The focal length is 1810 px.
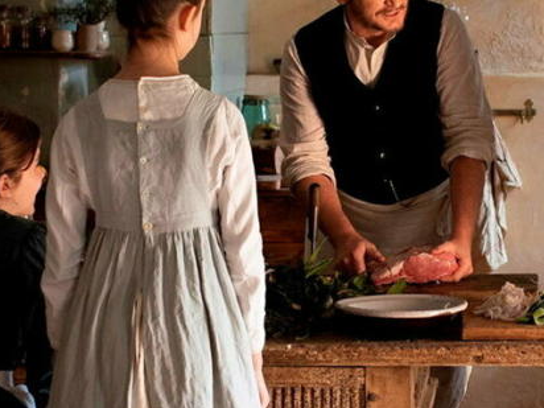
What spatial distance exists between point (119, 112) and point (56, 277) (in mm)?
317

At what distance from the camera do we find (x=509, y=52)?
288 inches

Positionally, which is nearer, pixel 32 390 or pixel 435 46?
pixel 32 390

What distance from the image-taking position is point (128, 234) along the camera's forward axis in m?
3.19

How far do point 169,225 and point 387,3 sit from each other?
4.67 ft

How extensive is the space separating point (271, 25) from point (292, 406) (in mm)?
3881

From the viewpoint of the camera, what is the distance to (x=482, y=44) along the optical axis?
7.34 meters

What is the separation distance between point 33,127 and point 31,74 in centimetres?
382

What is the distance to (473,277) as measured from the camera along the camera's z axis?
4.48 metres

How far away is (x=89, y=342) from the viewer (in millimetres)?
3158

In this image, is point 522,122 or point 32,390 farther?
point 522,122

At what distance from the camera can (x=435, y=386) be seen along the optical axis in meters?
4.45

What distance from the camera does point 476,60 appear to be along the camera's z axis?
461 cm

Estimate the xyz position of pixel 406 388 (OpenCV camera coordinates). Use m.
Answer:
(0.28, 0.38, 3.75)

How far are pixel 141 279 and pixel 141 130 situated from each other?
0.85 feet

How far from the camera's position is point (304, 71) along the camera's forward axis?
4.67 meters

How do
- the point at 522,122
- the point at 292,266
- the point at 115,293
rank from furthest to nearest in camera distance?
the point at 522,122
the point at 292,266
the point at 115,293

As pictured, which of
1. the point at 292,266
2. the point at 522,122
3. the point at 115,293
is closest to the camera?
the point at 115,293

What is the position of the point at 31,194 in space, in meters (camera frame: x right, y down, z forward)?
(-0.47, -0.02, 3.60)

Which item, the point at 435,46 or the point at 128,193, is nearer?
the point at 128,193

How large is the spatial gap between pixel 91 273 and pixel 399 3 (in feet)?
4.94

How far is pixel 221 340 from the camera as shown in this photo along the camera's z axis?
316 cm

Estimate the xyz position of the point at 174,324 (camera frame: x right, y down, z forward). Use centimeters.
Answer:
(-17, 21, 313)
